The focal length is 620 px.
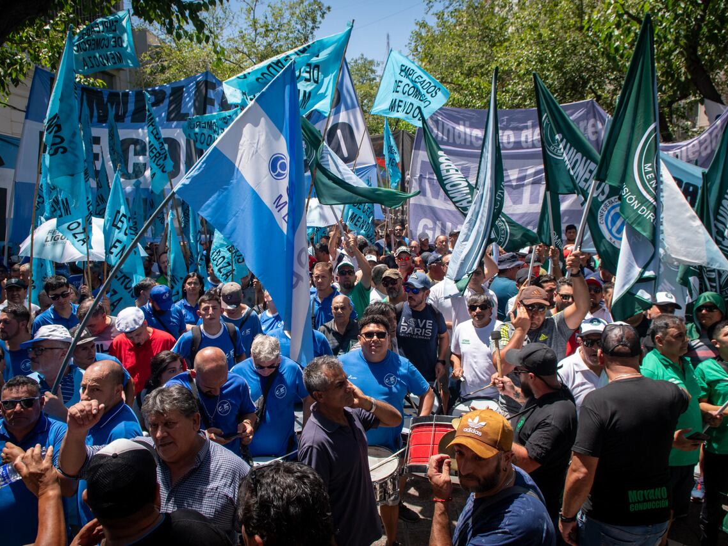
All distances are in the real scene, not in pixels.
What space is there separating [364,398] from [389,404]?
795 millimetres

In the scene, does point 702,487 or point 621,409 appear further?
point 702,487

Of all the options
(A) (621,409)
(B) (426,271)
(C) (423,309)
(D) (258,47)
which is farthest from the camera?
(D) (258,47)

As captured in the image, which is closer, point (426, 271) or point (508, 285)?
point (508, 285)

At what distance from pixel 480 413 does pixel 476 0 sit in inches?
1169

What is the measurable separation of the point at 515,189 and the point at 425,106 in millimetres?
3349

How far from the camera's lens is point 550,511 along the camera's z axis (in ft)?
11.3

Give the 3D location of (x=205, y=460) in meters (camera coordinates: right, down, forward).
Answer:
(-0.75, 0.89, 2.91)

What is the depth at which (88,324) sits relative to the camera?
5.57 meters

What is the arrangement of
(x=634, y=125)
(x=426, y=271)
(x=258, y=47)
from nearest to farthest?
(x=634, y=125) < (x=426, y=271) < (x=258, y=47)

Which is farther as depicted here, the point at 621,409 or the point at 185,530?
the point at 621,409

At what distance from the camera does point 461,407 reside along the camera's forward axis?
16.4 ft

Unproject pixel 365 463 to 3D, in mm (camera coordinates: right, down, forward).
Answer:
(9, 1047, 3391)

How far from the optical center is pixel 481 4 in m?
27.5

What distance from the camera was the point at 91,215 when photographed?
25.4ft

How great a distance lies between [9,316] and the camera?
4981 mm

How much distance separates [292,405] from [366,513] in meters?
1.27

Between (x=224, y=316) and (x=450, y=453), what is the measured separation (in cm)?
329

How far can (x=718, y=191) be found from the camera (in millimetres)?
6072

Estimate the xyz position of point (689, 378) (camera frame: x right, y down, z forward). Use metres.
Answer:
(2.13, 0.69, 4.05)

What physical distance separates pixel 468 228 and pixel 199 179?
2.95m

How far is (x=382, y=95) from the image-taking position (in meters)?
9.64

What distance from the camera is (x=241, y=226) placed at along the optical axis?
3.82m
